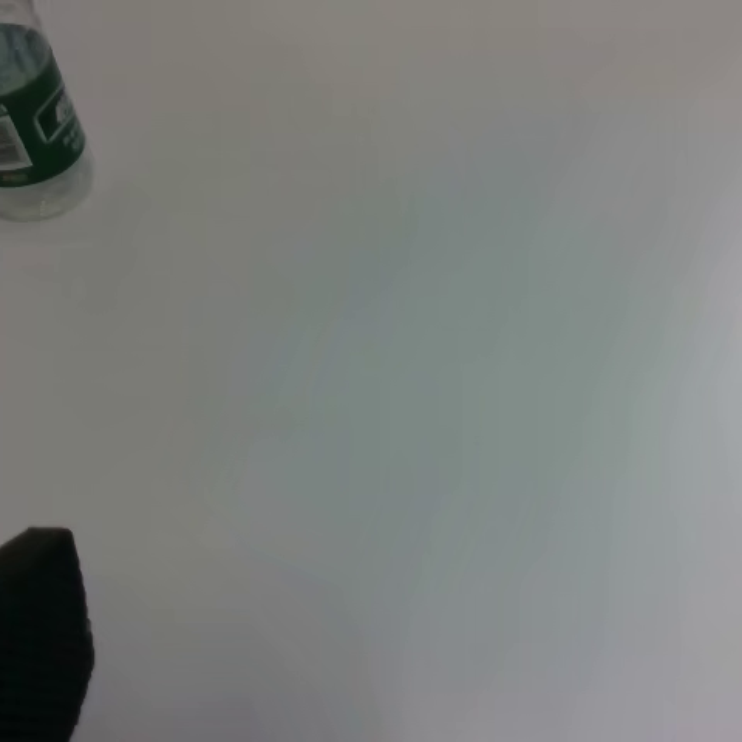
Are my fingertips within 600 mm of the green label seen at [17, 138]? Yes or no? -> Yes
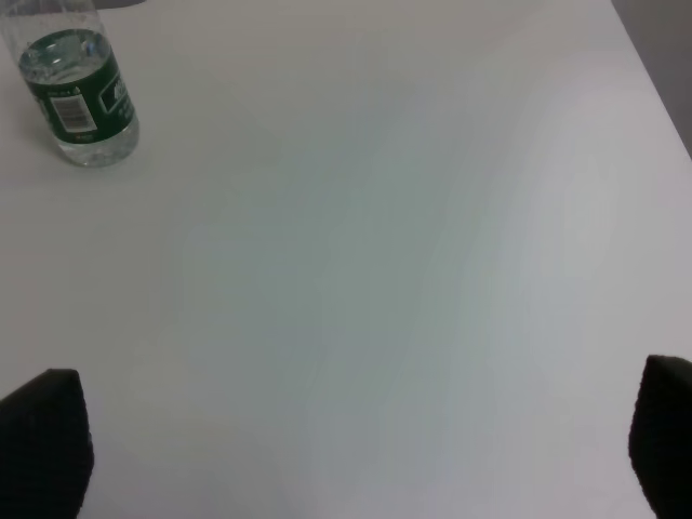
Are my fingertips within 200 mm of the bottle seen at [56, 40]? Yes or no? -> No
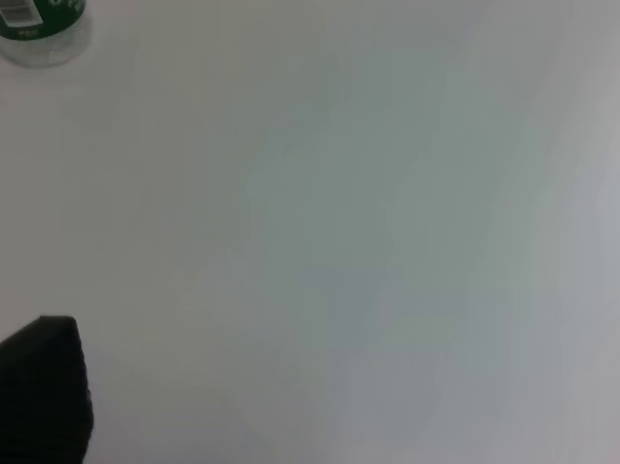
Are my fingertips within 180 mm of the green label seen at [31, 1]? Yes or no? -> No
